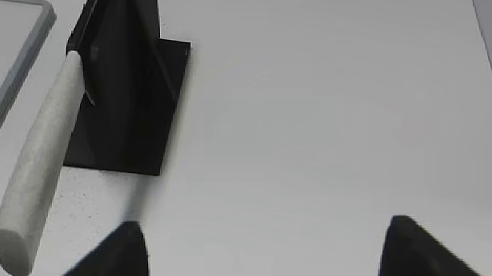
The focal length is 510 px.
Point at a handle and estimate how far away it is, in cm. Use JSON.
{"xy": [38, 167], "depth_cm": 26.6}
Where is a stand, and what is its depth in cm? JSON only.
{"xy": [129, 78], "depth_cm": 40.0}
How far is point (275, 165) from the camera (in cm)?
43.4
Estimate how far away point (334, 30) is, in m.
0.548
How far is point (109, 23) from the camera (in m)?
0.340
